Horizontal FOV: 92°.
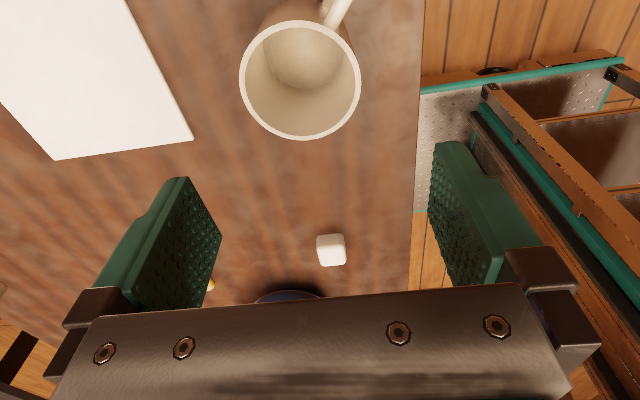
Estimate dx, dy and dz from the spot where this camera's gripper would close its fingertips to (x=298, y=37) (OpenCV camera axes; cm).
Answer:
(-1.7, -14.6, 15.2)

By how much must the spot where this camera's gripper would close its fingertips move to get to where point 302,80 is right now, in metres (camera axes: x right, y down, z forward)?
(-0.015, -0.117, 0.178)

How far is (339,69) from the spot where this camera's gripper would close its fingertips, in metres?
0.21

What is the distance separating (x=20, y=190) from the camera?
0.41 metres

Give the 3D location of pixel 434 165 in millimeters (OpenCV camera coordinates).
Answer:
(43, -13, 116)

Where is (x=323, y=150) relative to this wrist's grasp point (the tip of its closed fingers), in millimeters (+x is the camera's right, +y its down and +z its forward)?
(7, -58, 242)

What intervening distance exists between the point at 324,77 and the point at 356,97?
93 millimetres

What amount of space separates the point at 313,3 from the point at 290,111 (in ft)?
0.28

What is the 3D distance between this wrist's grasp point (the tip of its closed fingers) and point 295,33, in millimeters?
211

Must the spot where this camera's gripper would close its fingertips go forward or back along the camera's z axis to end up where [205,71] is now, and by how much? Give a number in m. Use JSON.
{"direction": "forward", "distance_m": 0.178}

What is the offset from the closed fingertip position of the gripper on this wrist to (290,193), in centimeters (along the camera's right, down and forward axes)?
(-3.8, -0.7, 28.9)

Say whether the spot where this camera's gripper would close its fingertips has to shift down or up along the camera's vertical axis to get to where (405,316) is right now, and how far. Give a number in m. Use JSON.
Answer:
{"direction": "down", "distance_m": 0.025}

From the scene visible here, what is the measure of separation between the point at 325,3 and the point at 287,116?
93 mm

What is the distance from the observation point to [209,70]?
1.012ft

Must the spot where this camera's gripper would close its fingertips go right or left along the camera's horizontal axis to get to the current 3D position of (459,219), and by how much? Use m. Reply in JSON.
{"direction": "right", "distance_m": 0.044}

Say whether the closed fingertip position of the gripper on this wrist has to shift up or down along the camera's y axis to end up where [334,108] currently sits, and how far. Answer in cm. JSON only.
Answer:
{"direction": "up", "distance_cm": 7.6}

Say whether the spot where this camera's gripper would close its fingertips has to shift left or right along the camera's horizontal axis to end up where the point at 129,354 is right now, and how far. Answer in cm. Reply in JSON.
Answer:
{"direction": "left", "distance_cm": 3.7}

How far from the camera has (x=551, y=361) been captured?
0.170ft

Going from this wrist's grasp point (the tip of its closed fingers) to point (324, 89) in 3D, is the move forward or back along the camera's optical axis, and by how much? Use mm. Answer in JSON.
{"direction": "forward", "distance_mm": 172}

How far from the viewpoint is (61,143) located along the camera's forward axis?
35.8 centimetres
